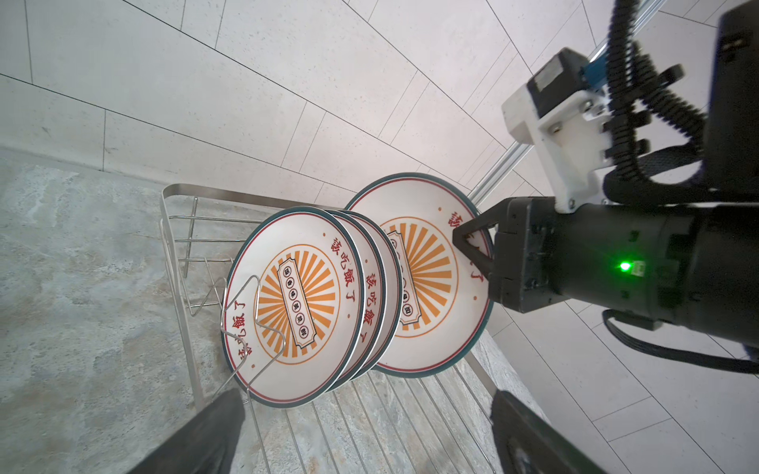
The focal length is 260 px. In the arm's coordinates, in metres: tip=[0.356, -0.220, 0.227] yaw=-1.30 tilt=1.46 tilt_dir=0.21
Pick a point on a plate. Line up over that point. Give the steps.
Plate: pixel (415, 204)
Spot straight below the gripper: below the picture
Offset right in the picture ≈ 0.063 m
Offset up in the picture ≈ 0.218 m
Picture right, in the arm's axes = (cos(yaw), sin(yaw)) = (cos(-1.30), sin(-1.30)) = (0.267, -0.964)
Picture up, in the arm's axes = (-sin(yaw), cos(yaw)) = (0.964, 0.267)
Move = offset right · picture right + offset up · picture up = 0.063 · (0.267, -0.964) + 0.218 · (0.964, 0.267) = (0.227, -0.003) m
New position = tip + move = (0.356, -0.220) + (0.227, -0.003) = (0.583, -0.223) m
Length of the move = √(0.227² + (-0.003)²) = 0.227 m
Lined up to begin with (within 0.02 m)? 0.227 ≥ 0.02, so no
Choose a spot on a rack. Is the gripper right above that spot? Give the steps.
Rack: pixel (388, 423)
Spot straight below the gripper: below the picture
Offset right in the picture ≈ 0.171 m
Offset up in the picture ≈ 0.123 m
Picture right, in the arm's axes = (cos(yaw), sin(yaw)) = (cos(-1.30), sin(-1.30)) = (0.267, -0.964)
Picture up, in the arm's axes = (-sin(yaw), cos(yaw)) = (0.964, 0.267)
Move = offset right · picture right + offset up · picture up = 0.171 · (0.267, -0.964) + 0.123 · (0.964, 0.267) = (0.164, -0.132) m
New position = tip + move = (0.356, -0.220) + (0.164, -0.132) = (0.520, -0.352) m
Length of the move = √(0.164² + (-0.132)²) = 0.211 m
Lined up (within 0.02 m)? 0.211 ≥ 0.02, so no
